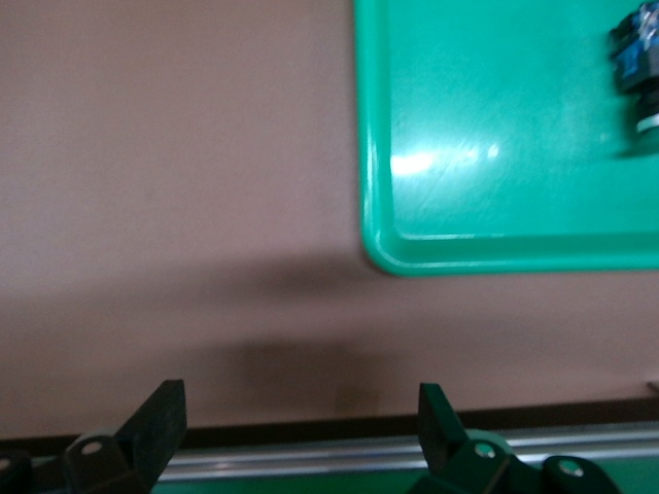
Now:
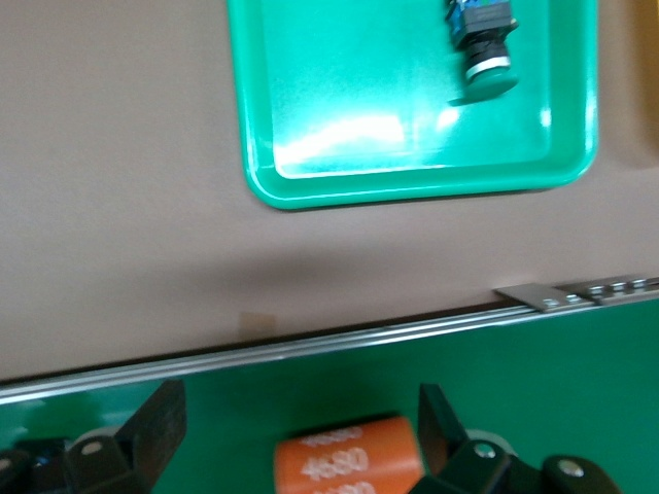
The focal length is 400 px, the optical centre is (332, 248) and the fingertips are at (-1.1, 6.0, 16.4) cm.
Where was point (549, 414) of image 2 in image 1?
out of view
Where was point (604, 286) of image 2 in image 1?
out of view
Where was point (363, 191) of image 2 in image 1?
[497, 261]
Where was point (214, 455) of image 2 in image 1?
out of view
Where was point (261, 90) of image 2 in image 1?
[384, 136]
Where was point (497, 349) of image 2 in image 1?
out of view
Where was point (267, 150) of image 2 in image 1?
[386, 206]
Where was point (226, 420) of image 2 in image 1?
out of view
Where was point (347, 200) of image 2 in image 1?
[477, 270]
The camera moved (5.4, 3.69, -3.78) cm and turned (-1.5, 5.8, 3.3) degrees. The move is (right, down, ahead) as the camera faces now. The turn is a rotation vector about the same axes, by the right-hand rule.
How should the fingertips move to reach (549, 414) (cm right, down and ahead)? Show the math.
Match in image 1: out of view, so can't triangulate
Depth ≈ 25.5 cm
Right of the camera ≈ 14.0 cm
Down from the camera ≈ 10.7 cm
Offset = (right, down, depth) − fingertips = (14.0, 10.7, 25.5) − (-1.1, 6.0, 16.4) = (15.1, 4.7, 9.1) cm
If I closed now, would that point be between the fingertips? no
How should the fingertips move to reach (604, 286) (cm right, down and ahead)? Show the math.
Match in image 1: out of view, so can't triangulate
Depth ≈ 26.7 cm
Right of the camera ≈ 18.4 cm
Down from the camera ≈ 2.6 cm
Offset = (right, down, depth) − fingertips = (18.4, 2.6, 26.7) − (-1.1, 6.0, 16.4) = (19.5, -3.4, 10.3) cm
If I closed now, would that point be between the fingertips? no
